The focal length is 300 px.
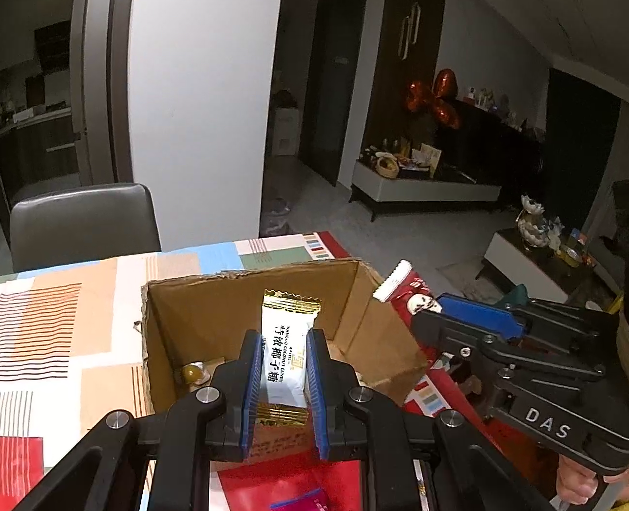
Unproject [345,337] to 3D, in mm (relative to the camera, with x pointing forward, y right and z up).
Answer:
(381, 42, -107)

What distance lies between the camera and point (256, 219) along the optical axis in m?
1.486

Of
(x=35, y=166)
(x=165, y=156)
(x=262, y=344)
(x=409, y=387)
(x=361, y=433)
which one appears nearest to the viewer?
(x=361, y=433)

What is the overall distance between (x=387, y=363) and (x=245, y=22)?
1.243 metres

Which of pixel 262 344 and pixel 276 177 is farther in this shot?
pixel 276 177

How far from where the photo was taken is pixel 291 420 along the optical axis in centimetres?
11.1

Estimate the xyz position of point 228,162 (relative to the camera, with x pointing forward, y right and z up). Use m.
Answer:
(1.244, -0.373, 0.415)

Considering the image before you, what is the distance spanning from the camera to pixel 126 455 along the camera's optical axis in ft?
0.157

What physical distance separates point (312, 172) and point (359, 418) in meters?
3.191

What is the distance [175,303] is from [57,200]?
469 millimetres

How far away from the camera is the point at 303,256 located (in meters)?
0.582

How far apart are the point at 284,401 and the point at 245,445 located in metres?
0.051

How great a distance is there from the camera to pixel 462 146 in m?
2.660

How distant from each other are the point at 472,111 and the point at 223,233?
2660 mm

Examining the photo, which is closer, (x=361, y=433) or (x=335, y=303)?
(x=361, y=433)

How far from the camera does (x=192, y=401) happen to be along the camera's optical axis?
0.069 meters

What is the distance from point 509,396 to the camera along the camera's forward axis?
87mm

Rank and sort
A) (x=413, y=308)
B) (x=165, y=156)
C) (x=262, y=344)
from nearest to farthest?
(x=262, y=344), (x=413, y=308), (x=165, y=156)

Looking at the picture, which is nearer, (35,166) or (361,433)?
(361,433)

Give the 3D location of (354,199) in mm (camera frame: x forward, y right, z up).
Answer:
(2609, 357, 494)

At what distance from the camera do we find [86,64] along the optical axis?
816 millimetres

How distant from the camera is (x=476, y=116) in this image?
98.61 inches

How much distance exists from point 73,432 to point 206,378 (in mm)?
189
